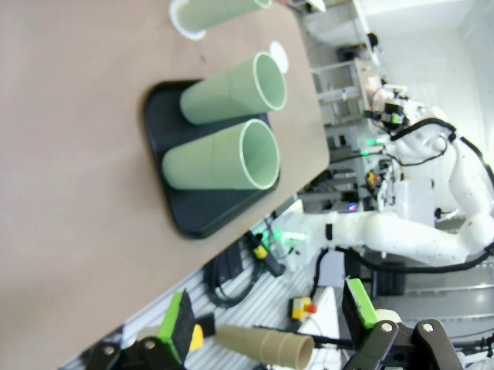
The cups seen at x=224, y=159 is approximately 7.6 centimetres in width.
